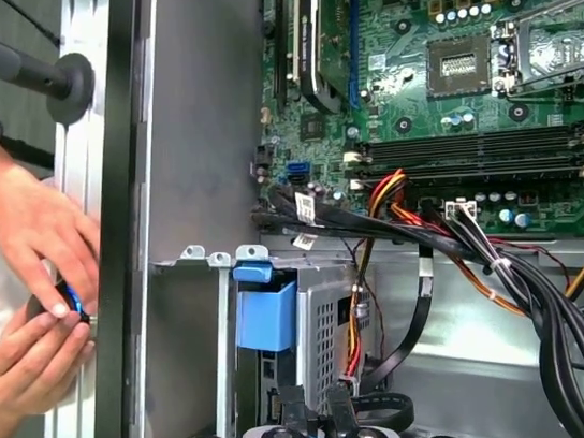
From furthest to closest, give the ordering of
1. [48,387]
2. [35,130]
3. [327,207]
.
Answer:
[35,130], [48,387], [327,207]

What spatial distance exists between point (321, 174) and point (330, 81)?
7.9 cm

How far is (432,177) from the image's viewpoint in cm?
27.1

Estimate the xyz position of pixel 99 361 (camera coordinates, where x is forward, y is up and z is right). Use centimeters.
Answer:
(21.2, -7.2, -9.8)

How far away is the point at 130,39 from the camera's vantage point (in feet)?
0.716

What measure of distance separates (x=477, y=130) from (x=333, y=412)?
233 mm

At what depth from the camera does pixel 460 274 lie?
305mm

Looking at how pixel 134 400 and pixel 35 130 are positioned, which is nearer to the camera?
pixel 134 400

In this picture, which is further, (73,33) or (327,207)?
(73,33)

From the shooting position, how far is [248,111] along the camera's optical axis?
0.348 meters

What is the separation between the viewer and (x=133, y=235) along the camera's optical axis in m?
0.214

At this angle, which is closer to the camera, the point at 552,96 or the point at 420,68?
the point at 552,96

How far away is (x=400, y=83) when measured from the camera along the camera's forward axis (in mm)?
317

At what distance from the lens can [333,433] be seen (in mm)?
122

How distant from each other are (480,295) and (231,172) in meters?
0.201

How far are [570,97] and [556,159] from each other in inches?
1.54

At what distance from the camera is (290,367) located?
19.8 cm

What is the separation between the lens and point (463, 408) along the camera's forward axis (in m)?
0.298

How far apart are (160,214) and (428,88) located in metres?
0.206

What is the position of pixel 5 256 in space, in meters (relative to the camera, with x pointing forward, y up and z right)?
(0.418, -0.037, -0.286)

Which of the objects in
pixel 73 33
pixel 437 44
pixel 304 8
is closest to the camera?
pixel 304 8

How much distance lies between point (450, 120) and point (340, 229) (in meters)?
0.117

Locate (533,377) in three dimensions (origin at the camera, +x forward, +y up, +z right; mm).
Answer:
(282, -106, 161)
